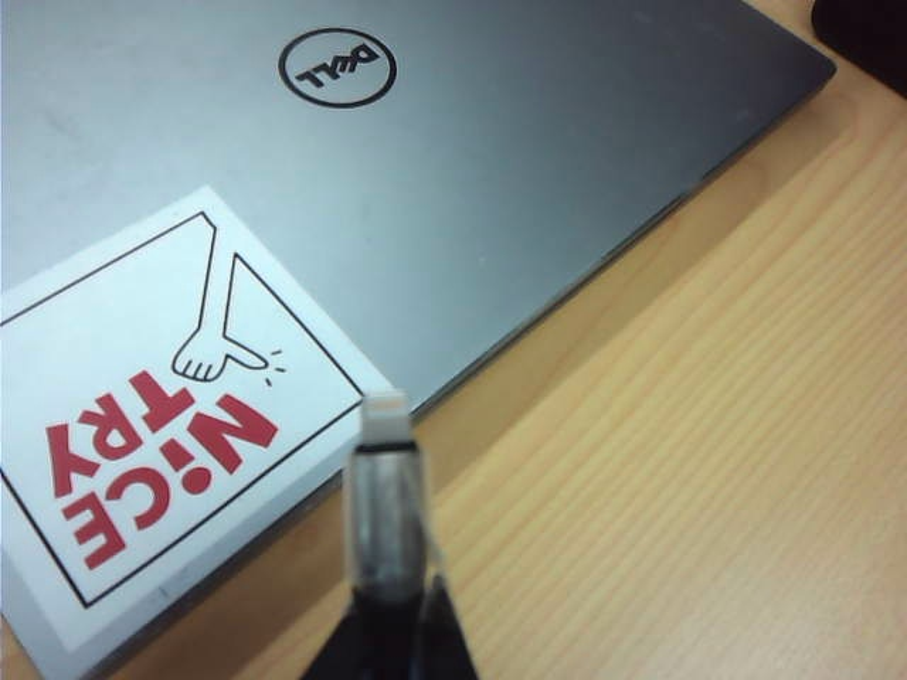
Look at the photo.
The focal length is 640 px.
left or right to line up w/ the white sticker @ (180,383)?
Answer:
left
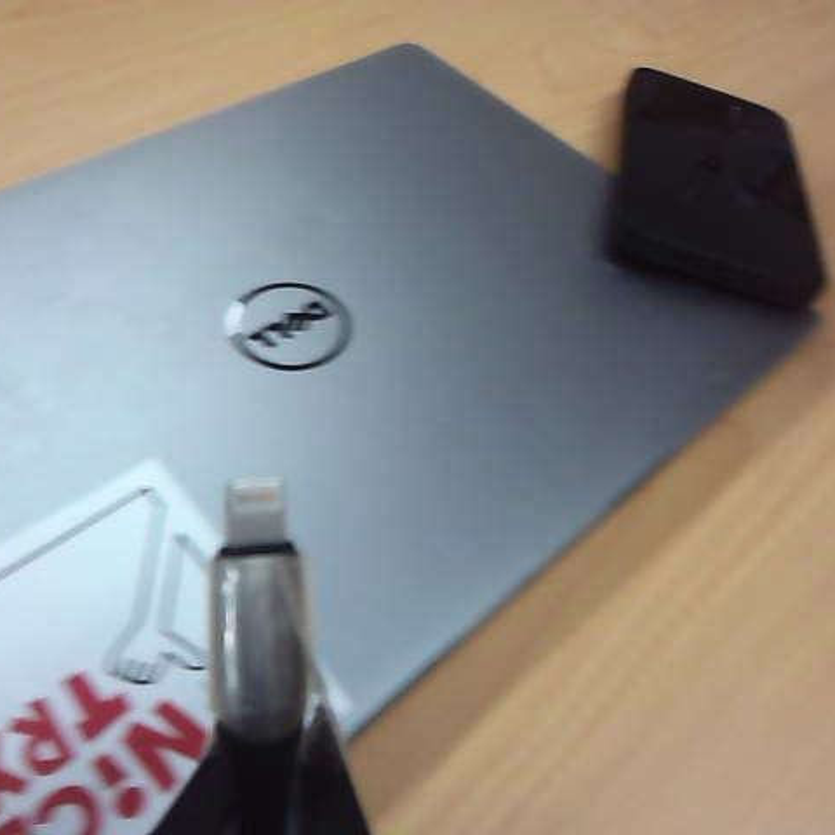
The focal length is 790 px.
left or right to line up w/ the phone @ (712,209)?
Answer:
right
